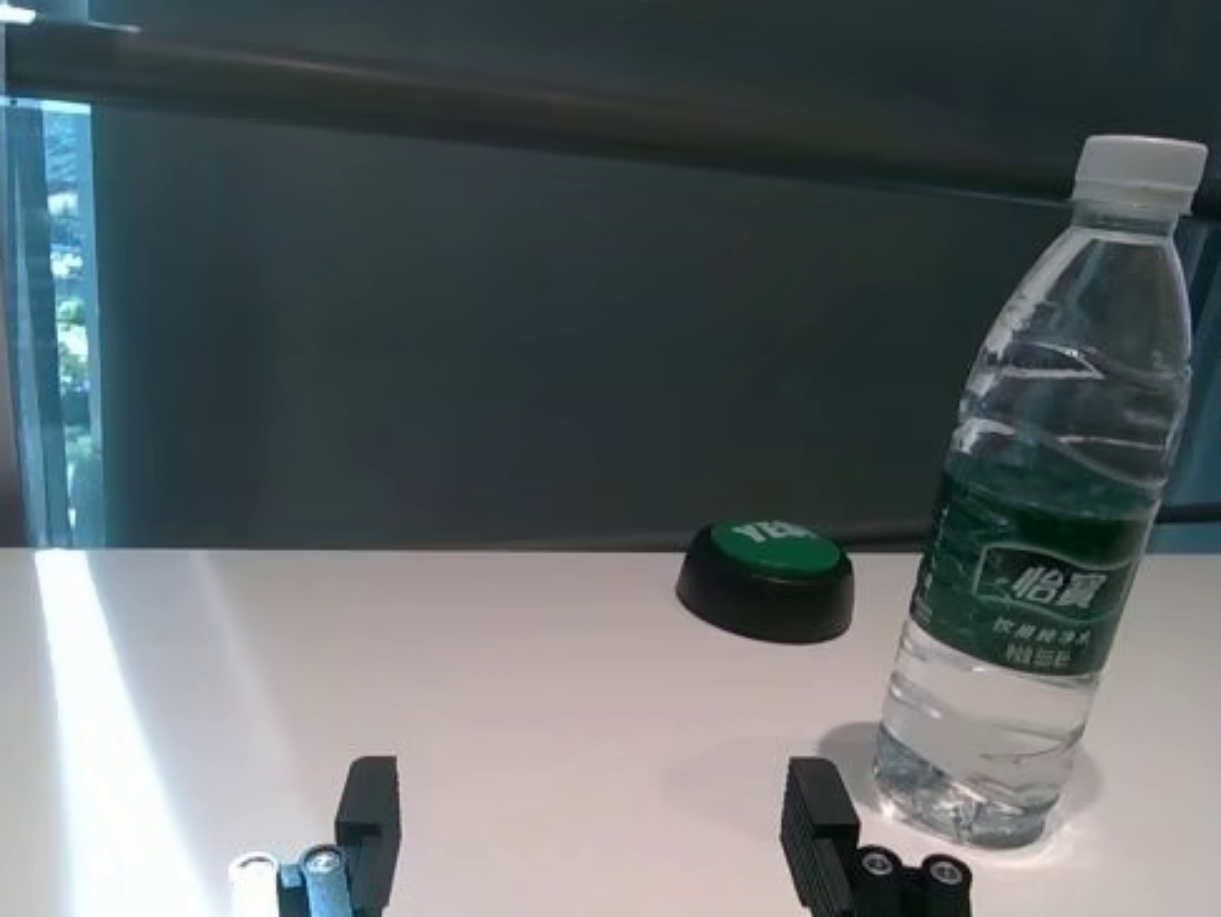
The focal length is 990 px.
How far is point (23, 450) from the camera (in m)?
0.537
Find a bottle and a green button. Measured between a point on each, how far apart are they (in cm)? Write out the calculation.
Bottle: pixel (1071, 408), depth ≈ 28.5 cm
Green button: pixel (777, 546), depth ≈ 48.3 cm
Gap across the image ≈ 6.0 cm
Depth gap = 48.3 − 28.5 = 19.8 cm
Distance = √(gap across the image² + depth gap²) = √(6.0² + 19.8²) = 20.7 cm
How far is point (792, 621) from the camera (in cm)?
46.4
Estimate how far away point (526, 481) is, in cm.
108.6
